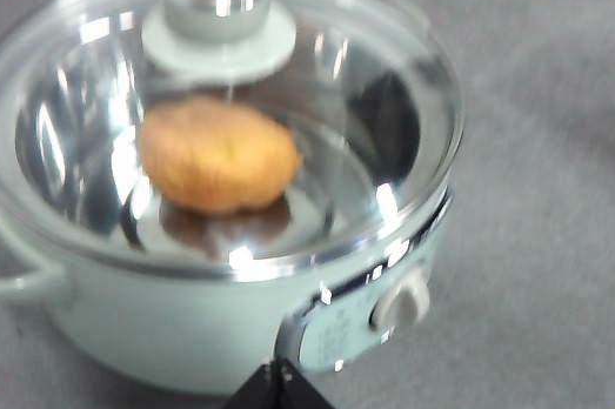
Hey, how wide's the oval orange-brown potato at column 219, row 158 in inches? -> 3.6 inches.
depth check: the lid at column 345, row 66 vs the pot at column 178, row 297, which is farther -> The lid.
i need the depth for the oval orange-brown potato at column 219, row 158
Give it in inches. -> 11.6 inches.
